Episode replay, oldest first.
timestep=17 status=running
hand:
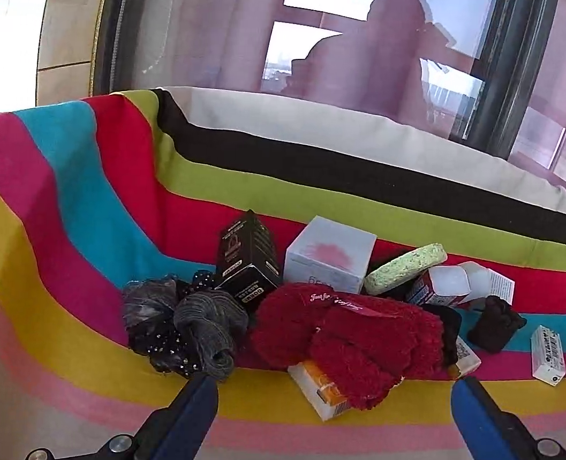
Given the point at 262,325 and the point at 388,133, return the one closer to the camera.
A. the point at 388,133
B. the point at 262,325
B
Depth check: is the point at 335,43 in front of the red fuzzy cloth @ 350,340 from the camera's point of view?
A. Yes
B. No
B
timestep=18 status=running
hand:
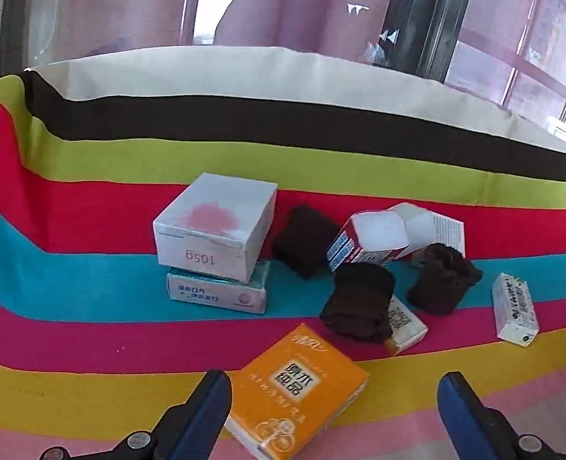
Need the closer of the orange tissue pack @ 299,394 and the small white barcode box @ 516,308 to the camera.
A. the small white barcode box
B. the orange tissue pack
B
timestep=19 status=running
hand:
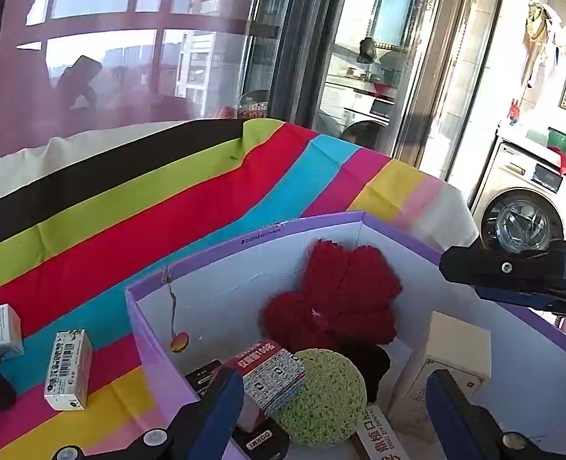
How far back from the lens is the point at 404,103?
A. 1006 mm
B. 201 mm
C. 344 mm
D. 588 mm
A
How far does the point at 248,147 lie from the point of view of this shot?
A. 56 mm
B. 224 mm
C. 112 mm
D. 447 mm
D
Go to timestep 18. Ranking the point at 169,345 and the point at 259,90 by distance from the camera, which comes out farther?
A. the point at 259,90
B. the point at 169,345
A
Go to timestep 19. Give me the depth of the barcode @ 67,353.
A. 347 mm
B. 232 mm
B
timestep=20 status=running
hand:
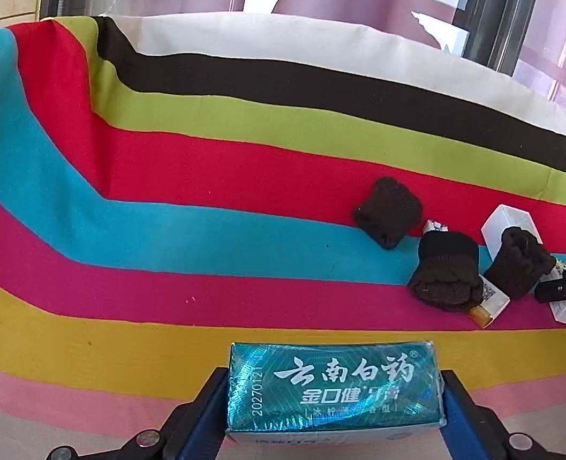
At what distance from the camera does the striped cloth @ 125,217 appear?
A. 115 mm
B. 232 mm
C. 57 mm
B
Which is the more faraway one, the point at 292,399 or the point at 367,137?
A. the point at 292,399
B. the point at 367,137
B
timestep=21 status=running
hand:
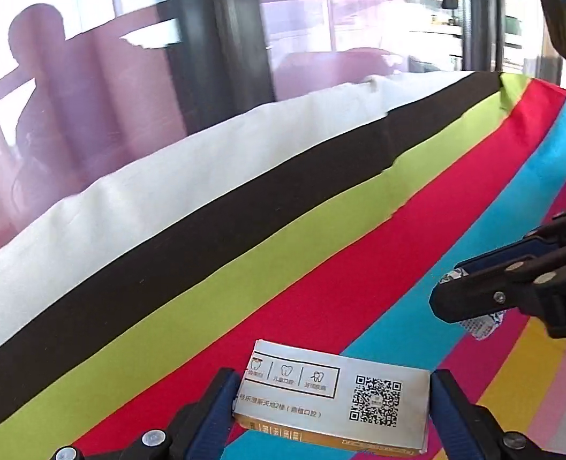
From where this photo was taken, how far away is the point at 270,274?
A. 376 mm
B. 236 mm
B
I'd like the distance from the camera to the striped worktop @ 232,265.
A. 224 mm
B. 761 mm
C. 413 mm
A
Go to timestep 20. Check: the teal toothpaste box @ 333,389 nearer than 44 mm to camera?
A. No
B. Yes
A
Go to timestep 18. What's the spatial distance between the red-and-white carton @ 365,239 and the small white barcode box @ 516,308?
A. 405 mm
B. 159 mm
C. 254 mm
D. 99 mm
B
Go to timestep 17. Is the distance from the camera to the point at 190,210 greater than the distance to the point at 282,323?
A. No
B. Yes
B
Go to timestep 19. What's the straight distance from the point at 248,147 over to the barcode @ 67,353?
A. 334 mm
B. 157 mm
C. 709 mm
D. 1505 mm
A
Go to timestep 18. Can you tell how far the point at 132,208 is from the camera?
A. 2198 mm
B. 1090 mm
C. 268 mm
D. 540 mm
C
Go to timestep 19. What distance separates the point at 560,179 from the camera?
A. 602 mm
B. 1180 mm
B
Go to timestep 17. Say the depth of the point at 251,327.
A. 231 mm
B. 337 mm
A
